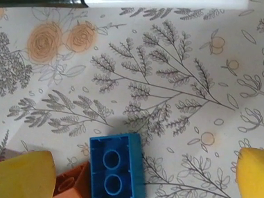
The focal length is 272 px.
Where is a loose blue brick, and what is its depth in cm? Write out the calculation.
Position in the image: (117, 172)
Opposite edges: (90, 173), (143, 170)
Size in pixels = √((143 − 90)² + (173 − 170)²) = 53 px
True size ≈ 3.7 cm
Depth = focal length × true size / size in pixels = 272 × 3.7 / 53 = 19.0 cm
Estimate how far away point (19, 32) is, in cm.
27.5
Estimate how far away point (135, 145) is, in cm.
18.9
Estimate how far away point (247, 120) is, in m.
0.180
